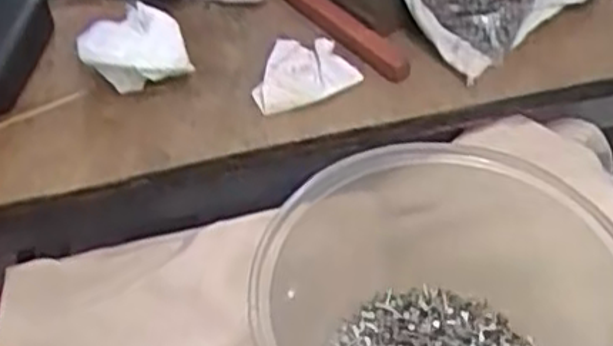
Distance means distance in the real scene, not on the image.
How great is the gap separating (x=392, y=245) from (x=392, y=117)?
0.071 m

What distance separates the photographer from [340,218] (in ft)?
1.262

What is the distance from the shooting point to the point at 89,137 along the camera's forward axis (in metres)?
0.428

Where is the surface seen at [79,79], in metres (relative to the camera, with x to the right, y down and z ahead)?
(-0.120, -0.050, 0.457)

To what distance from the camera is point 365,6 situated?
454 millimetres

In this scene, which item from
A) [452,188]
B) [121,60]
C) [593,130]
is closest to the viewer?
[452,188]

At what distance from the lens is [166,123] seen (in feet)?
1.402

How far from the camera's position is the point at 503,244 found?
38.8cm

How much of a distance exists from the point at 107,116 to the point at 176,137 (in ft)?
0.135

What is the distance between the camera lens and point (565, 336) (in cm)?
35.2

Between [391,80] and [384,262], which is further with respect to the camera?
[391,80]

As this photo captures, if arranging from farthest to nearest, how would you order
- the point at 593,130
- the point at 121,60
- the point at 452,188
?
the point at 593,130, the point at 121,60, the point at 452,188

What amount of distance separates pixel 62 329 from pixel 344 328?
12.5 cm

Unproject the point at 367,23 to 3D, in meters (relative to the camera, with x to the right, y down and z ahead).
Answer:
(0.032, -0.080, 0.454)

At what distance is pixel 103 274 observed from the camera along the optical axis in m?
0.409

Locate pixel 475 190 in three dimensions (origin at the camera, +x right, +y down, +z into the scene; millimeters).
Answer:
(74, 7, 373)

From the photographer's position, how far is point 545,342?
0.364 meters

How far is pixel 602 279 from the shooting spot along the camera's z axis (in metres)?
0.327

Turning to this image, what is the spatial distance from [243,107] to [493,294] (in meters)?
0.153

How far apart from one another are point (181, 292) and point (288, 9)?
178 mm

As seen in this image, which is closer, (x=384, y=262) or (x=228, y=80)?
(x=384, y=262)

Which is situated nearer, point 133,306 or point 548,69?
point 133,306

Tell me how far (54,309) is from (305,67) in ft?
0.548
